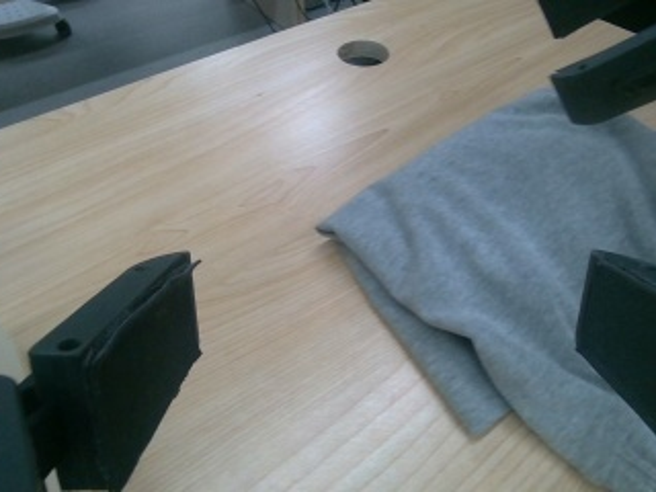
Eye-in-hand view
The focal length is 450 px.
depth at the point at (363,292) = 25.6 cm
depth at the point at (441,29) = 45.3 cm
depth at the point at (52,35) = 167.2 cm
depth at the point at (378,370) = 22.7 cm
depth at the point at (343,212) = 25.9 cm
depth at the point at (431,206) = 24.8 cm
